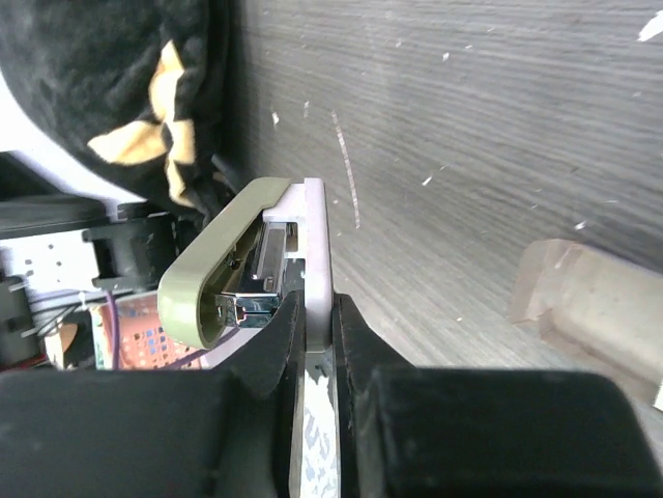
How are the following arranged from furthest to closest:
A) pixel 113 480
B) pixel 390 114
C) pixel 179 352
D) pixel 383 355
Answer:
pixel 179 352
pixel 390 114
pixel 383 355
pixel 113 480

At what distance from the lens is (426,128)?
20.2 cm

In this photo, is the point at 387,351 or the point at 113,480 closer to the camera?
the point at 113,480

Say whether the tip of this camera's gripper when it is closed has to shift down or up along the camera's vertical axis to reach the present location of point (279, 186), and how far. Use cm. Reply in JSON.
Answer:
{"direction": "up", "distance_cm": 5.0}

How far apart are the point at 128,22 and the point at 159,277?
0.22m

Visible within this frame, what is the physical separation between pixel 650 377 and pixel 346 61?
0.22 m

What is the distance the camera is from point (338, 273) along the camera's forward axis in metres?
0.30

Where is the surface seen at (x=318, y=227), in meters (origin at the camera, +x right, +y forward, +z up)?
(-0.003, 0.155, 0.010)

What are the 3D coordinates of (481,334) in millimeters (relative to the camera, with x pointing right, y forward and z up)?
(74, 195, -39)

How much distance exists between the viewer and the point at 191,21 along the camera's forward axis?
1.119 ft

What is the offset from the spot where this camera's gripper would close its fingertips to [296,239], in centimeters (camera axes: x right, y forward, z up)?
(-1.0, 1.7, 2.4)

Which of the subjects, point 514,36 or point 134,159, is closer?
point 514,36

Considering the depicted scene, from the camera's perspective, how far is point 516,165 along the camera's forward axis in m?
0.16

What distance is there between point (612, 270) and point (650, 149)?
0.04 metres

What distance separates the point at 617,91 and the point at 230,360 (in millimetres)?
141

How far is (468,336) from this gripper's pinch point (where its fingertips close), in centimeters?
9.3

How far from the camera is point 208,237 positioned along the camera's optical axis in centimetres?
15.2

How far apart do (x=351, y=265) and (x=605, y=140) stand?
176mm

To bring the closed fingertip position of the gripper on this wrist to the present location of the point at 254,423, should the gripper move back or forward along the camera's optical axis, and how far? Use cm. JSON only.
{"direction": "back", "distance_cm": 10.1}

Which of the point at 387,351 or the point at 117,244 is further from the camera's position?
the point at 117,244

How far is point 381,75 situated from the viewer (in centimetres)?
22.2

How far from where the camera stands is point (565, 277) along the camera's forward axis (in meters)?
0.15

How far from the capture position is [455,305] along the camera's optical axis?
0.21 meters

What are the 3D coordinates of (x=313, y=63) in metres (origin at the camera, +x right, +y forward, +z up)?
(-0.009, 0.282, 0.132)

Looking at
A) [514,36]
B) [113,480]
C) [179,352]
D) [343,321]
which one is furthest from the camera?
[179,352]

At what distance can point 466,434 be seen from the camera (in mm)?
31
